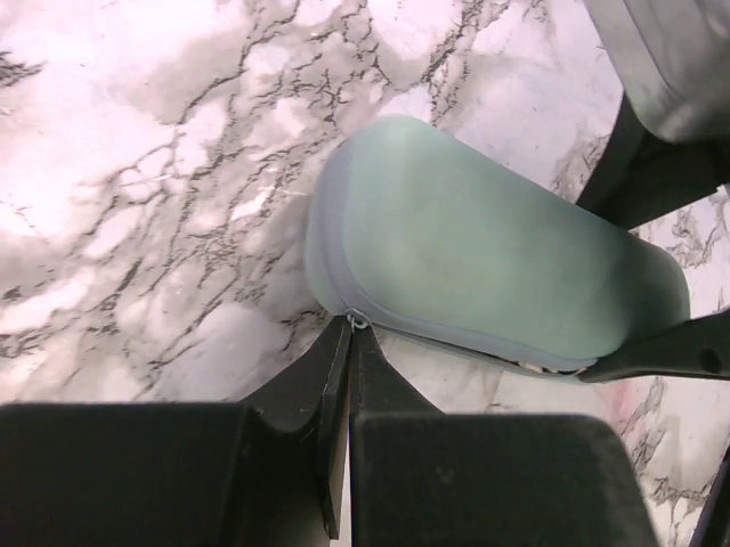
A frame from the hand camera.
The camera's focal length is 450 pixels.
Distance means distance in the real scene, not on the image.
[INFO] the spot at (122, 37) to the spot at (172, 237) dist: 3 inches
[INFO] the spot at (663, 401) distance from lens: 11 inches
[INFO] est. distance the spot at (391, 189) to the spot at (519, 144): 6 inches
